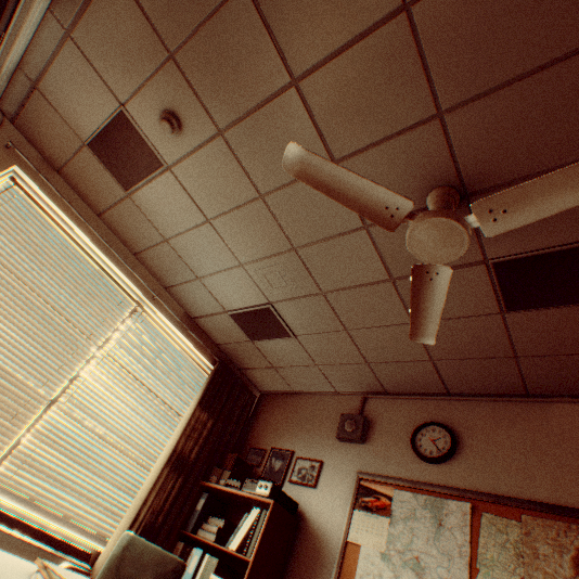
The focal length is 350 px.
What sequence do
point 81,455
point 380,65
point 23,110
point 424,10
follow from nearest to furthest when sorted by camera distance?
1. point 424,10
2. point 380,65
3. point 23,110
4. point 81,455

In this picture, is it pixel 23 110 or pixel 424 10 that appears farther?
pixel 23 110

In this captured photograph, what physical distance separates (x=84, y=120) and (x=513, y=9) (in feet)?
9.94

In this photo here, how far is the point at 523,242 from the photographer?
2.36 m

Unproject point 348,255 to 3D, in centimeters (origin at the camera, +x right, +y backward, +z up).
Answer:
(48, -292, 28)

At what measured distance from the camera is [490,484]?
2.93 meters

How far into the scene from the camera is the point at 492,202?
184 centimetres

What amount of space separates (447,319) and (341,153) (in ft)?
5.49

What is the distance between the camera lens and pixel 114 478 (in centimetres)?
351

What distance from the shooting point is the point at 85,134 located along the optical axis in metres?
3.03

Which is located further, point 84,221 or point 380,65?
point 84,221

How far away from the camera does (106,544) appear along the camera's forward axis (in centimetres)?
337

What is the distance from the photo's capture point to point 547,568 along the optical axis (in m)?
2.38

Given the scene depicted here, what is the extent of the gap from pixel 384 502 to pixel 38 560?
9.23 feet

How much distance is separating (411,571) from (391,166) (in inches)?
121

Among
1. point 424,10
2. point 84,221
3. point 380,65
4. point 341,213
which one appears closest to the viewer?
point 424,10

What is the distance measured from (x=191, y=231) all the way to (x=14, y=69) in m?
1.86

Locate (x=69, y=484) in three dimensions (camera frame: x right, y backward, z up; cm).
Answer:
(-214, -319, -189)

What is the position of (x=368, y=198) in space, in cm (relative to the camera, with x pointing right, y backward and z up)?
(45, -207, 52)

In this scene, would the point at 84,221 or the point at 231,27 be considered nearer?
the point at 231,27

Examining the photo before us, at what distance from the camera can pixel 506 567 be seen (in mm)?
2481

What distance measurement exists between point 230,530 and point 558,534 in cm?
279

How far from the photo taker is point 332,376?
427 centimetres
